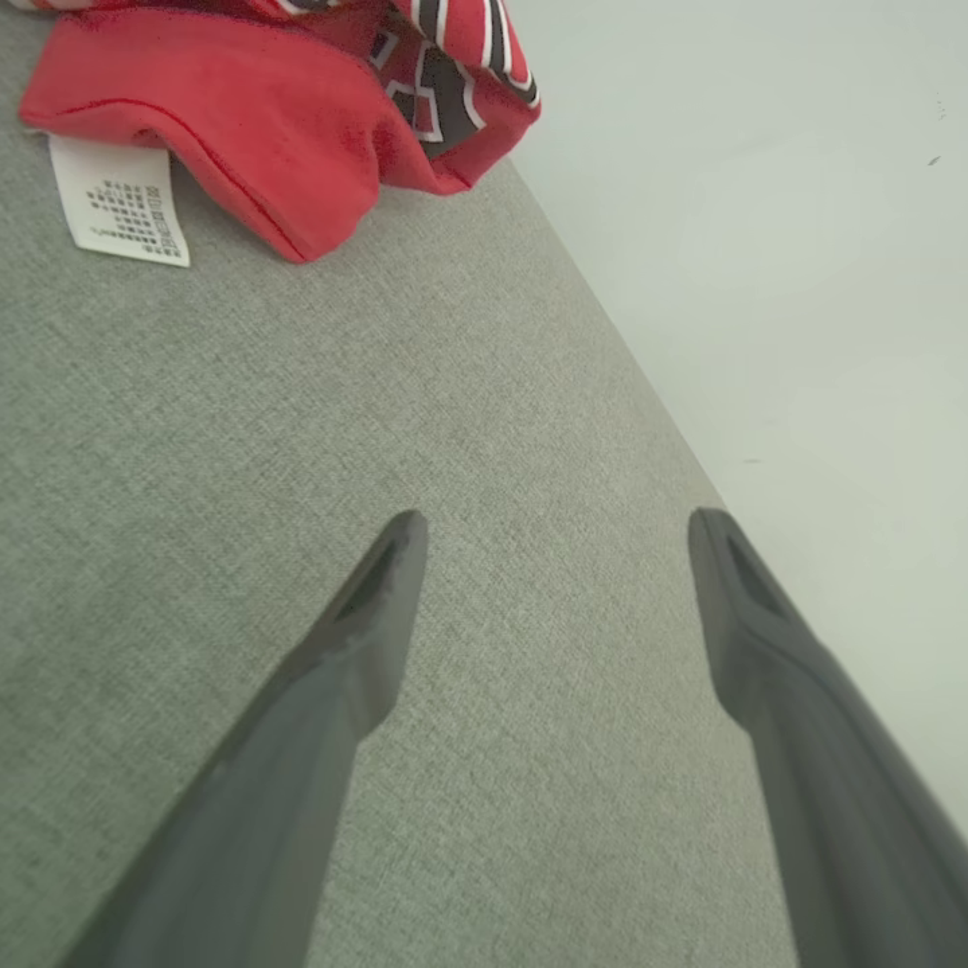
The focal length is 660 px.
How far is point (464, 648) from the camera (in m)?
0.20
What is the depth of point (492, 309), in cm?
28.2
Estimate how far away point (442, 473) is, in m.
0.22
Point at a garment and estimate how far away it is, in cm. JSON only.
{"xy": [295, 93], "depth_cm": 16.8}
